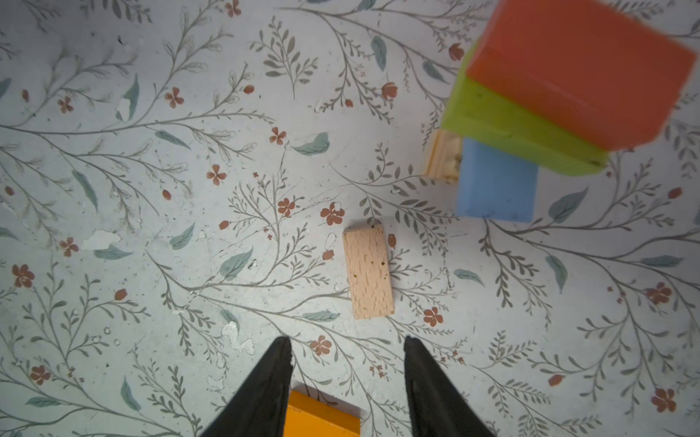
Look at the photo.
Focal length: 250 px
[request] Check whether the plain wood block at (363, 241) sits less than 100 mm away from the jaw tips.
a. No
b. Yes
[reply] b. Yes
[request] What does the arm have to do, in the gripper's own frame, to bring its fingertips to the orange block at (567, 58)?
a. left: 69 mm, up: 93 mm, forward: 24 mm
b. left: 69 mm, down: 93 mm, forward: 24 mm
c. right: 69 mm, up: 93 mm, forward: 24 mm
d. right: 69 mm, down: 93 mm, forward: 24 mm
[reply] c. right: 69 mm, up: 93 mm, forward: 24 mm
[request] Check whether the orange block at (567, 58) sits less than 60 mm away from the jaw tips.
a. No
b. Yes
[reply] a. No
